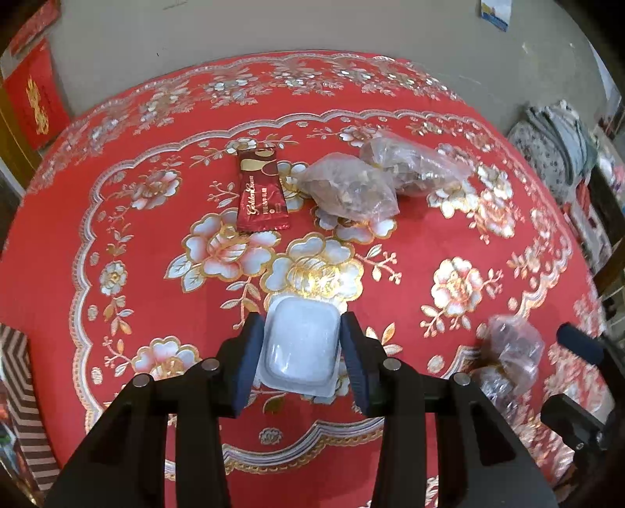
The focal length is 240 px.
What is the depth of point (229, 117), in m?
0.227
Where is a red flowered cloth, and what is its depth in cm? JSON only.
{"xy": [117, 195], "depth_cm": 17.1}
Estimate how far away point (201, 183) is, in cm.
17.7
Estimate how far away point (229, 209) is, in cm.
16.6
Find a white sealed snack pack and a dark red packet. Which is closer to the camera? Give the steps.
White sealed snack pack: pixel (299, 350), depth ~ 11.1 cm
Dark red packet: pixel (261, 192), depth ~ 16.3 cm
Depths: 11.1 < 16.3
Answer: white sealed snack pack
